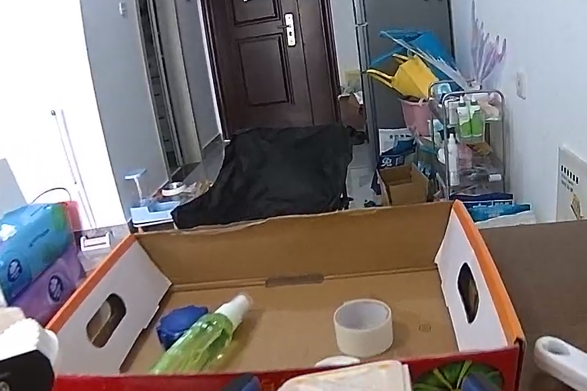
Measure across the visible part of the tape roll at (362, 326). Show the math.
Physical span ≈ 4.5 cm
Opposite edges: (334, 331), (393, 327)
Span in pixels = sqrt((393 - 334)^2 + (331 - 327)^2) = 59 px
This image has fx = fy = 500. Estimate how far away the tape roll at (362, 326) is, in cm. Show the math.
Depth = focal length * physical span / span in pixels = 500 * 4.5 / 59 = 38.1 cm
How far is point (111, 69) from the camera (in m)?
2.545
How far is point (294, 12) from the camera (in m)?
4.172
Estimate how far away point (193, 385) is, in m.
0.272
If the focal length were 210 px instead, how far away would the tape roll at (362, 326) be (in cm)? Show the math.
Depth = focal length * physical span / span in pixels = 210 * 4.5 / 59 = 16.0 cm
